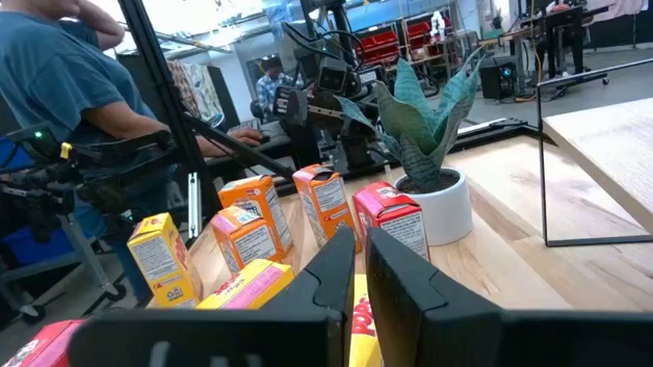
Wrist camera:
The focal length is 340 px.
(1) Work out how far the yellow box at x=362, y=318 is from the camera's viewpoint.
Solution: around 18cm
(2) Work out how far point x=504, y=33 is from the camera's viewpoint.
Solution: around 419cm
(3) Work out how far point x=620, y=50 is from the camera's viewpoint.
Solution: around 424cm
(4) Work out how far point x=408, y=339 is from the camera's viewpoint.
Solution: around 7cm
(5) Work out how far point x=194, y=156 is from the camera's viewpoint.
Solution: around 75cm
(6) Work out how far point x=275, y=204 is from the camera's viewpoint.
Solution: around 52cm
